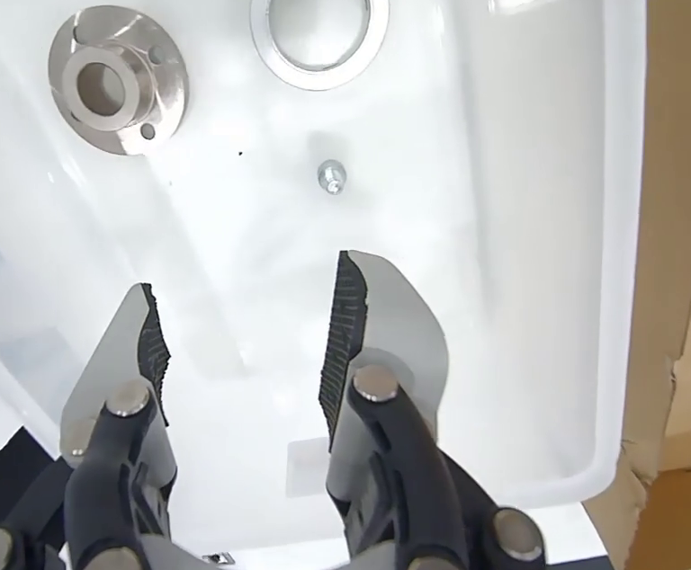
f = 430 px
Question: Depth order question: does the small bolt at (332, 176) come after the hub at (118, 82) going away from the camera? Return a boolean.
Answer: True

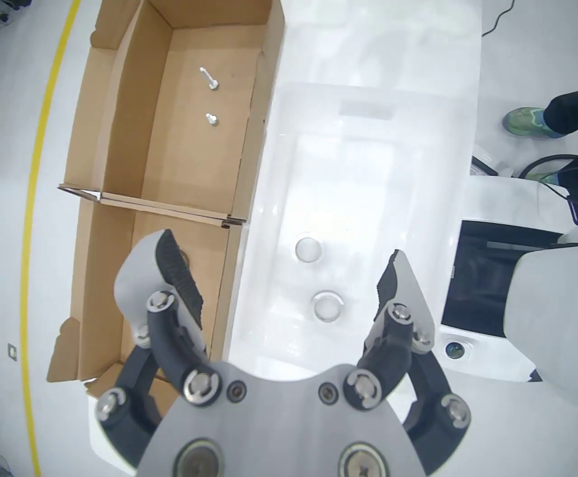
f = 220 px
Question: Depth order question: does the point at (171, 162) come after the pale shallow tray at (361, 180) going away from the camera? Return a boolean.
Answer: True

